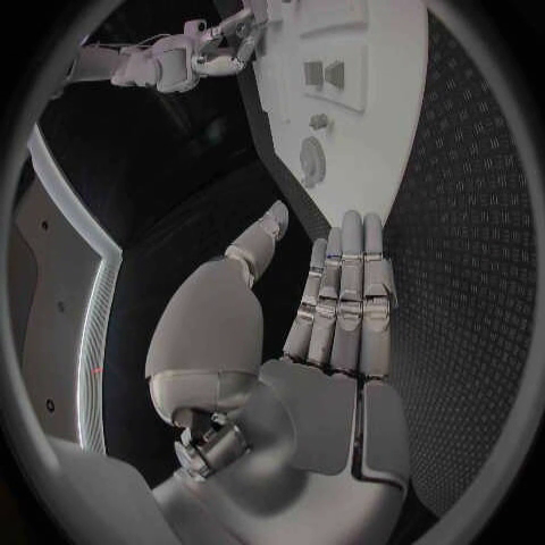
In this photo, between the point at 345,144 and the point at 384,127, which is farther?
the point at 345,144

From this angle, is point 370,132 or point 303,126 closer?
point 370,132

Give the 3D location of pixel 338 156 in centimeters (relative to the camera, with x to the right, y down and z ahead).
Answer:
(7.6, -11.1, 15.5)

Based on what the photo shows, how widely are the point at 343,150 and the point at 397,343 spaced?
205mm

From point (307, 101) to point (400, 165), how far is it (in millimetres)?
143

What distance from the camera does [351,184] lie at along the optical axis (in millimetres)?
157

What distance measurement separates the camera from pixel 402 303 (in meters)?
0.137

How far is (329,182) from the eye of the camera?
0.642 feet

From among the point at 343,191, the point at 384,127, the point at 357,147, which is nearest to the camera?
the point at 384,127

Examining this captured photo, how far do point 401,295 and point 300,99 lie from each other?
9.48 inches

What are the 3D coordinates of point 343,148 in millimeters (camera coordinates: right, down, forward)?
(76, -111, 142)

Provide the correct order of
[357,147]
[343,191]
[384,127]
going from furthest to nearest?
[343,191] > [357,147] > [384,127]

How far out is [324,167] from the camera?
18.9cm

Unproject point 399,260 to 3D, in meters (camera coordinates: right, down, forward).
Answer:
(0.126, -0.010, 0.127)

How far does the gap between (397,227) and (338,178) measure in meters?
0.092

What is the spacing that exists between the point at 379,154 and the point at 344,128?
0.158 feet

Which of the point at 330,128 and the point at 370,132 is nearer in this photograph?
the point at 370,132

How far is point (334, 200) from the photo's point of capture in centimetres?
20.5

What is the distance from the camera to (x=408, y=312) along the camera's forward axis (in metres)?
0.131

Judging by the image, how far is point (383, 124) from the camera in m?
0.085

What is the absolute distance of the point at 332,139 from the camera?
5.97 inches

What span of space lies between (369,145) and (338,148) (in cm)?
4.7

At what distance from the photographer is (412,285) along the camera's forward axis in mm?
116
